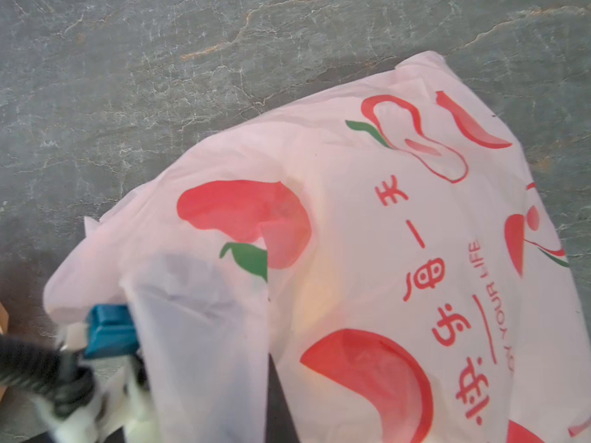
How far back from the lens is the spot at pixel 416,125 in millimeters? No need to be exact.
221
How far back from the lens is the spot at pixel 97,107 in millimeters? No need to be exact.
364
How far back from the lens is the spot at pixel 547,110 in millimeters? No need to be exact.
306
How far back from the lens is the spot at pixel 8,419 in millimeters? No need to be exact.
314
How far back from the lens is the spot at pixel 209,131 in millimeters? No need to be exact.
339
